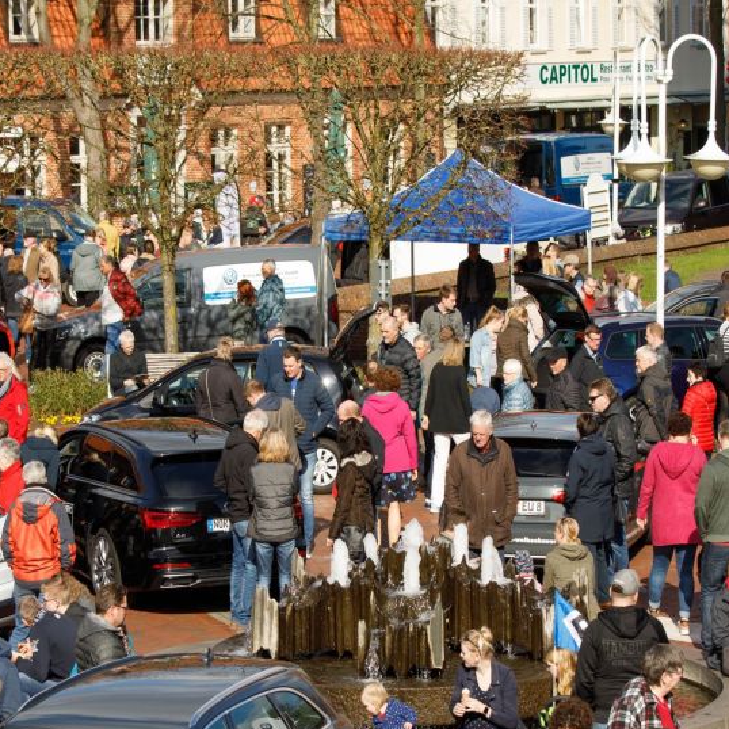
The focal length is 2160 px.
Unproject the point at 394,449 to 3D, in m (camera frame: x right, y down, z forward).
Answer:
(0.28, 0.78, 19.75)

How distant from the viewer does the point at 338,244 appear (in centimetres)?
3749

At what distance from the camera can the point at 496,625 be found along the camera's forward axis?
15.0 metres

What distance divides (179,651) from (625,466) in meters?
4.74

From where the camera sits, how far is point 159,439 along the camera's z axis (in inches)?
742

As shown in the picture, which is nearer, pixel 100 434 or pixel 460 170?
pixel 100 434

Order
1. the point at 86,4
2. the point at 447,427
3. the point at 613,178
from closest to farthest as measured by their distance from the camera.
the point at 447,427, the point at 613,178, the point at 86,4

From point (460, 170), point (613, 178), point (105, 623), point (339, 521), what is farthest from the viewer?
point (613, 178)

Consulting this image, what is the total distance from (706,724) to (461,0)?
45.5m

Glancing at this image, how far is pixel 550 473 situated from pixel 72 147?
2897 centimetres

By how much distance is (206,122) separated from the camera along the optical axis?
102 ft

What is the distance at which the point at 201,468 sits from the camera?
1834cm

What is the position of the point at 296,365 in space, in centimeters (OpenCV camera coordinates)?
(-66, 1, 2076)

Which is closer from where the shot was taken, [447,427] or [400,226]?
[447,427]

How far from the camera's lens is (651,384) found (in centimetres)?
2136

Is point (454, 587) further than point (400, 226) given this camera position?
No

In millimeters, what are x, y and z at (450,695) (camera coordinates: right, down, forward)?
(543, 2090, 13557)

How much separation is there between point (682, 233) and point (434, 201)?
16.5 m

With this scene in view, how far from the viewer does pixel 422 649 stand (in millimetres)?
14562

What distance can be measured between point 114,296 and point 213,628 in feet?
34.8

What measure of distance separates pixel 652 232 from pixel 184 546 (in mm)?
28189

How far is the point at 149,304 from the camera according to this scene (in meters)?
29.0

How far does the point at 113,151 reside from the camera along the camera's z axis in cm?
3909
